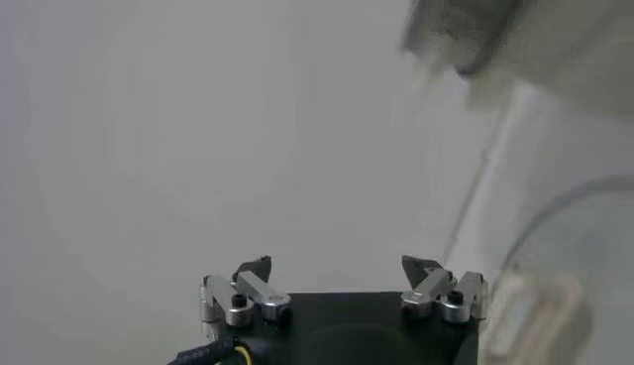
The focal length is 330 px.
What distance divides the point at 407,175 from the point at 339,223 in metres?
0.166

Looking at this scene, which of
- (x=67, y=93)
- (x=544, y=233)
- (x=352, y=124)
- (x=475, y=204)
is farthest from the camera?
(x=67, y=93)

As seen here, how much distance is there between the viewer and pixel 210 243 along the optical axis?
27.87 inches

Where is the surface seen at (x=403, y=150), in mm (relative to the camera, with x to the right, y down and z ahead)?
(161, -68, 627)

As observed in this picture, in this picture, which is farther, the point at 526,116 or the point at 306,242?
the point at 306,242

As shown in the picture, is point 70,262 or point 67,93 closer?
point 67,93

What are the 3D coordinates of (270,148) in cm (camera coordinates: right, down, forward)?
(-10.0, -7.6, 66.3)

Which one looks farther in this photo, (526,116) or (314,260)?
(314,260)

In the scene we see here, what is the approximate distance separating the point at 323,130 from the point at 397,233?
252mm

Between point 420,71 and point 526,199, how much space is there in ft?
0.842

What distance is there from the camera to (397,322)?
0.497 ft

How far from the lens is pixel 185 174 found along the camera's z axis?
695 millimetres

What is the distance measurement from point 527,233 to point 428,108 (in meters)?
0.302

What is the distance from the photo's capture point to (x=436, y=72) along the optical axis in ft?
0.890

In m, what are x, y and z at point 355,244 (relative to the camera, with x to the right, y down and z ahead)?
(0.071, 0.119, 0.663)

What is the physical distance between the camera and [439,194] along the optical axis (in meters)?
0.628

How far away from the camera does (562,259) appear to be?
0.321m

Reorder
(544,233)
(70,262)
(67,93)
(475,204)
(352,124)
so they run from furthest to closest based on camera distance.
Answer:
(70,262) > (67,93) > (352,124) > (475,204) > (544,233)

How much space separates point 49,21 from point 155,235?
495 mm

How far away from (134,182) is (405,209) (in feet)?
1.917

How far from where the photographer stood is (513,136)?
20.60 inches

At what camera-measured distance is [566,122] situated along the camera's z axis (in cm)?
39.4

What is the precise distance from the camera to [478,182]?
601 mm
